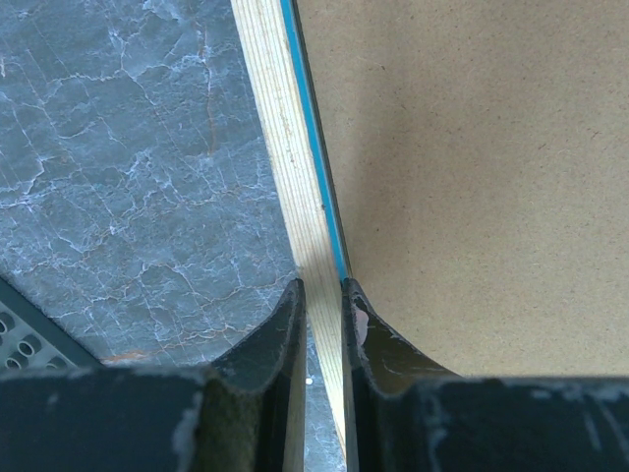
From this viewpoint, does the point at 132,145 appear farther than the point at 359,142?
Yes

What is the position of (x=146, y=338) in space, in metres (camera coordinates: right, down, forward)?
(-0.079, 0.048, 0.202)

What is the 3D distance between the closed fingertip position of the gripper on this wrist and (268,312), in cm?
4.1

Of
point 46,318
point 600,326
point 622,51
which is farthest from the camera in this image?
point 46,318

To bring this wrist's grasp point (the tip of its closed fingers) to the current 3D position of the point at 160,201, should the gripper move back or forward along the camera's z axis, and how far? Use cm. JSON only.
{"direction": "forward", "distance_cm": 2.3}

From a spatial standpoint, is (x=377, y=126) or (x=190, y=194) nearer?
(x=377, y=126)

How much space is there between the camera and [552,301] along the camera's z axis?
5.78 inches

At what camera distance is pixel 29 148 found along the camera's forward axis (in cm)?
17.7

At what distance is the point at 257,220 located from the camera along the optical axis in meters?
0.17

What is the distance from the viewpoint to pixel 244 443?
0.112ft

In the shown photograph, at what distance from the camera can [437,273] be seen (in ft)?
0.50

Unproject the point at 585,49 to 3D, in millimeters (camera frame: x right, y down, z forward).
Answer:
(78, -53, 118)

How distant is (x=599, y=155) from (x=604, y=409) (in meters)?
0.12

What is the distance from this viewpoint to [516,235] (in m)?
0.14

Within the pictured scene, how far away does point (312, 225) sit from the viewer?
14.7cm

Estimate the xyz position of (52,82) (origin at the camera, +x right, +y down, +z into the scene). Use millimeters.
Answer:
(-99, -58, 164)

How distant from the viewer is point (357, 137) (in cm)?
14.3

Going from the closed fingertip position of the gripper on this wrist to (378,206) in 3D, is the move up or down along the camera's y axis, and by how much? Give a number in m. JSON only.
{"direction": "up", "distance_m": 0.029}

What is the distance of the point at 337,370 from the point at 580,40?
115 mm

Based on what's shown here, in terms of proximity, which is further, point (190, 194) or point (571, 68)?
point (190, 194)

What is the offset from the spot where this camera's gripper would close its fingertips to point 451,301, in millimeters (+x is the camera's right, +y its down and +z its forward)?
(47, 5, 7)

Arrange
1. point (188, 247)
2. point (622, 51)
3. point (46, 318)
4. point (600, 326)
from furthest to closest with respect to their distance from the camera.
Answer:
point (46, 318), point (188, 247), point (600, 326), point (622, 51)

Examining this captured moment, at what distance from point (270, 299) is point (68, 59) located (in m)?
0.12

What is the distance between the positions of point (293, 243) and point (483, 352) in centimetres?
8.4

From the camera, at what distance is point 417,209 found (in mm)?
147

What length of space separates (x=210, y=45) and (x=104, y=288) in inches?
4.67

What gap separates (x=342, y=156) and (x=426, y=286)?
57 millimetres
